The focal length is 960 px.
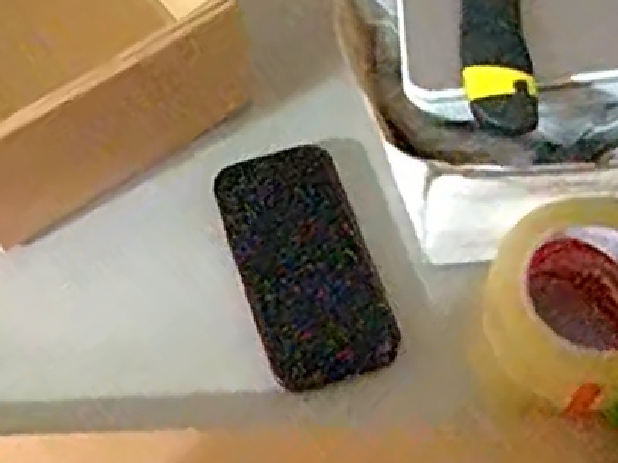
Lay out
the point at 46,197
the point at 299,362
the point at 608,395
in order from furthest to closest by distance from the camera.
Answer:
the point at 46,197 > the point at 299,362 > the point at 608,395

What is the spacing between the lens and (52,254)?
65.0 centimetres

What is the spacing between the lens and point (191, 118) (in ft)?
2.189

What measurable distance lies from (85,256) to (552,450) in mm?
333

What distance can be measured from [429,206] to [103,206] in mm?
231

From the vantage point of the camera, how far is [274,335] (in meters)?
0.592

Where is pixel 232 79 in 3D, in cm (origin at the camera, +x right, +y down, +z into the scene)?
(-5.3, -10.6, 66.9)

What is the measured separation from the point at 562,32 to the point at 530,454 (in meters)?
0.288

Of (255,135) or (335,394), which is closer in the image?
(335,394)

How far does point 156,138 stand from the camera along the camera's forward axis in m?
0.662

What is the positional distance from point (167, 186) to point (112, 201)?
1.52 inches

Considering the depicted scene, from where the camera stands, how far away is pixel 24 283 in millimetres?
648

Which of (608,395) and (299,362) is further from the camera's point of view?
(299,362)

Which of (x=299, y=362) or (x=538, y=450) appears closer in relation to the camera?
(x=538, y=450)

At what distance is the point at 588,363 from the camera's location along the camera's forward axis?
0.542 m

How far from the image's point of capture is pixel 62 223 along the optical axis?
0.650m

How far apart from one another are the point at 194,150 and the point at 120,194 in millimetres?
59

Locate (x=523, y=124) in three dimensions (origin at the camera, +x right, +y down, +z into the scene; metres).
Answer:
(0.122, -0.061, 0.542)

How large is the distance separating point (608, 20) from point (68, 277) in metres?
0.405

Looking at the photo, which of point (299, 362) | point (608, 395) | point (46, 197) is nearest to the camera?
point (608, 395)

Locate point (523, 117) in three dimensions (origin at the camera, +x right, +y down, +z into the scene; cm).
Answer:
(12.2, -6.5, 54.2)

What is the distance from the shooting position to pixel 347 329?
592 mm

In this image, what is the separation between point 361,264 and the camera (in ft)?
1.983
